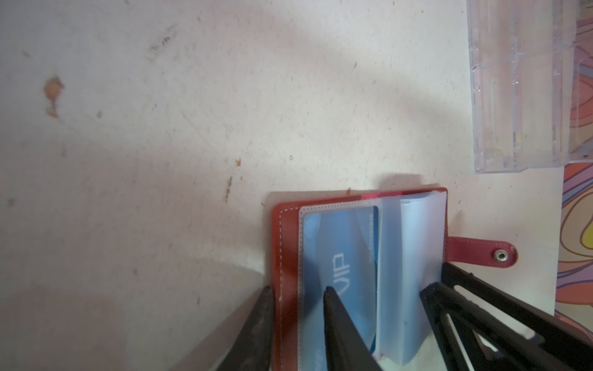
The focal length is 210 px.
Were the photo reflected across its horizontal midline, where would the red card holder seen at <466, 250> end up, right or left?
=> right
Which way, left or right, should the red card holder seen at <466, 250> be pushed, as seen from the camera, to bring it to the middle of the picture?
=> left
